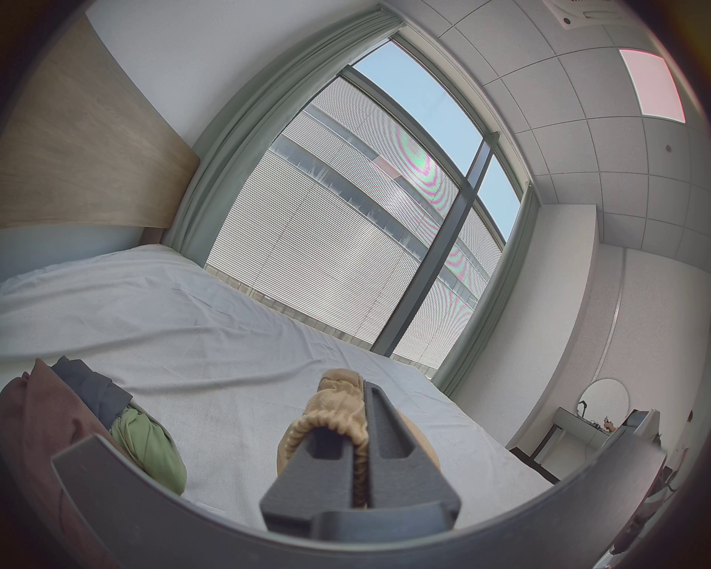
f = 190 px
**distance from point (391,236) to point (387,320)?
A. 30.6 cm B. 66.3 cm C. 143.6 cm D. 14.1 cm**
B. 66.3 cm

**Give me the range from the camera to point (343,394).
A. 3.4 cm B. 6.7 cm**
B. 6.7 cm

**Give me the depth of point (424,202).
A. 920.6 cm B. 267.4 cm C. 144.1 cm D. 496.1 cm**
C. 144.1 cm

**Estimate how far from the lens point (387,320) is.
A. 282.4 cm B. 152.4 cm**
B. 152.4 cm

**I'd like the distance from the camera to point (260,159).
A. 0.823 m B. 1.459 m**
A. 0.823 m

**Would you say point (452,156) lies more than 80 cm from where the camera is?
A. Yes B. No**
A. Yes

